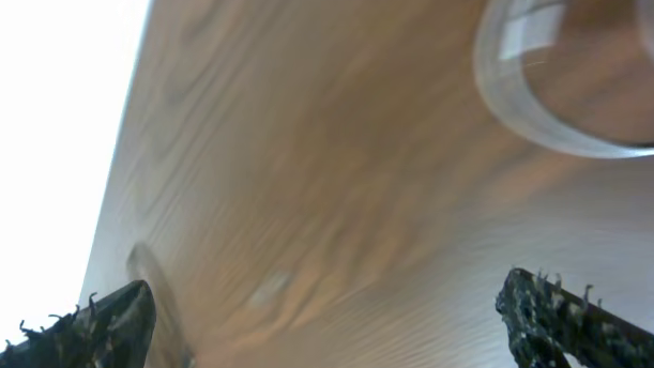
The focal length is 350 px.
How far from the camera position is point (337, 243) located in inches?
10.62

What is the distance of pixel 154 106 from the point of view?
39.5cm

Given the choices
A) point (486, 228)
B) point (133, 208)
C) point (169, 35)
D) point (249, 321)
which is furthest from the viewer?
point (133, 208)

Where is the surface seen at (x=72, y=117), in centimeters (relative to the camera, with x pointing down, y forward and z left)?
(-8.2, 41.5, 31.3)

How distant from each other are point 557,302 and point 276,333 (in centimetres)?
33.0

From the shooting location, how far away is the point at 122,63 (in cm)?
39.4

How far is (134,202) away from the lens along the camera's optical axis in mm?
513

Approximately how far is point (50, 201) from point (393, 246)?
0.549m

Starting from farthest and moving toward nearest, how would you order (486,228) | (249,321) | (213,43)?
(249,321), (213,43), (486,228)

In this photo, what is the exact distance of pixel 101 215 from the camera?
0.634m

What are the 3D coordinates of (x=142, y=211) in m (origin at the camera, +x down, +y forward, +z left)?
(0.040, 0.501, 0.270)

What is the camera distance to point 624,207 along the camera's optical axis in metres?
0.154

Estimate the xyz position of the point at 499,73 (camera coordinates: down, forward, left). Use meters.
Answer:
(-0.054, 0.170, -0.084)

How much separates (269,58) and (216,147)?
11.5 cm

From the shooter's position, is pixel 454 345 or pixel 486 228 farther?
pixel 454 345

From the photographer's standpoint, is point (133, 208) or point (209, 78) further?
point (133, 208)

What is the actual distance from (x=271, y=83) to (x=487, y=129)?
0.162m

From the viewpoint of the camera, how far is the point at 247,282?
1.209ft

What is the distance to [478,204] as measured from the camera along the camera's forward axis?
0.635ft

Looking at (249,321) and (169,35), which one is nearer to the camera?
(169,35)

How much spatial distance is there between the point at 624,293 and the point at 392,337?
0.146m

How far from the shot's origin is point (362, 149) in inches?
9.14

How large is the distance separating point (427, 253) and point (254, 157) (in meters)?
0.167
